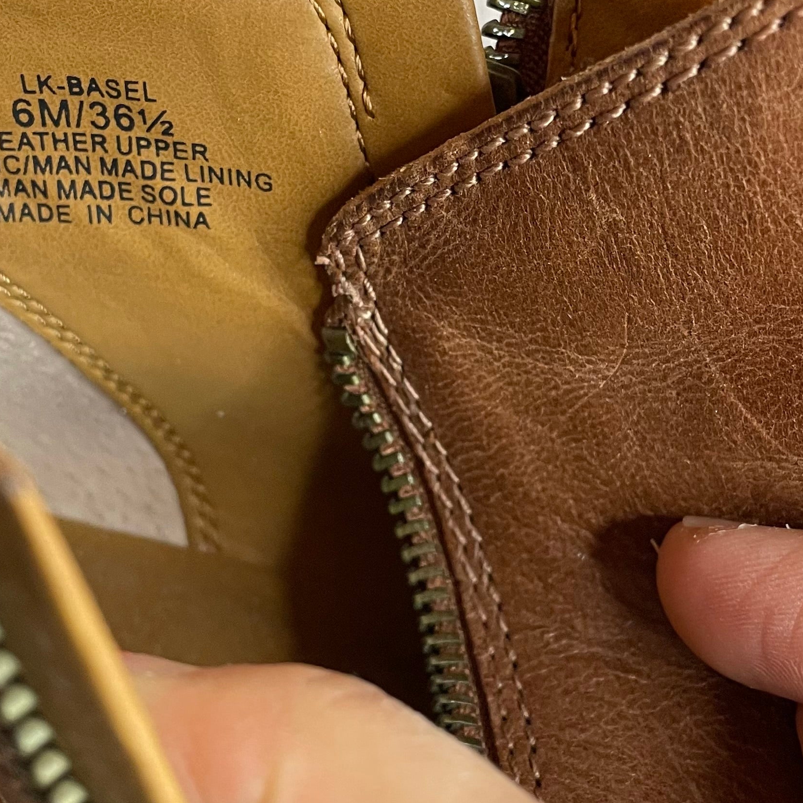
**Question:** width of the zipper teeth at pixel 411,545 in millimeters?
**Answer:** 4 mm

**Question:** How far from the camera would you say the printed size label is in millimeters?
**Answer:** 186 mm

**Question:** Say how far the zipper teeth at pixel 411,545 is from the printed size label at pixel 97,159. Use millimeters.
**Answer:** 50 mm

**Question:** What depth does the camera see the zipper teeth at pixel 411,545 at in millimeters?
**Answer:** 179 mm

